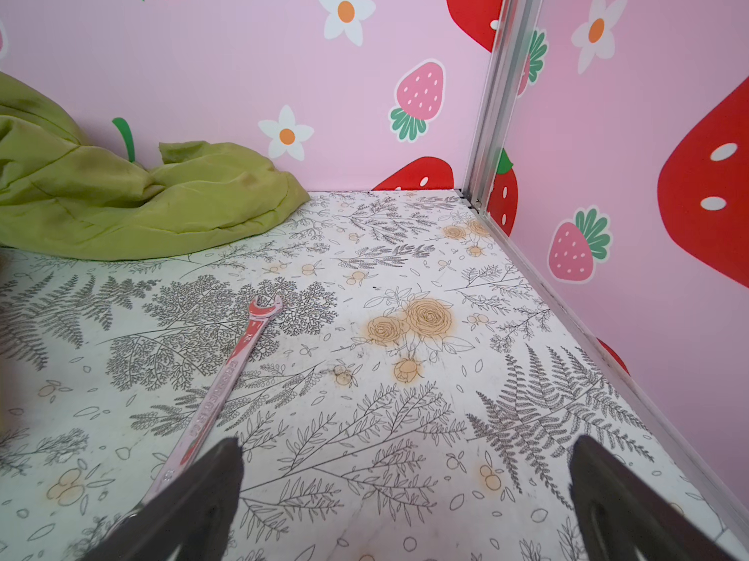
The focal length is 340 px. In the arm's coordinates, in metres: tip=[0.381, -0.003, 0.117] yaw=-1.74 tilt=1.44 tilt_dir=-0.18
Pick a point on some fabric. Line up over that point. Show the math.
Fabric: at (57, 197)
Where the gripper would land: below the picture
Error right in the picture ≈ -0.272 m
Error up in the picture ≈ 0.204 m
Picture right, in the arm's axes = (cos(yaw), sin(yaw)) = (cos(-1.74), sin(-1.74)) = (-0.168, -0.986)
Picture up, in the arm's axes = (-sin(yaw), cos(yaw)) = (0.986, -0.168)
Move = error right × picture right + error up × picture up = -0.272 × (-0.168, -0.986) + 0.204 × (0.986, -0.168) = (0.247, 0.234) m
Goal = tip + move = (0.381, -0.003) + (0.247, 0.234) = (0.628, 0.231) m
Distance to move = √(0.247² + 0.234²) = 0.340 m
Already lined up (within 0.02 m)? 0.340 ≥ 0.02, so no
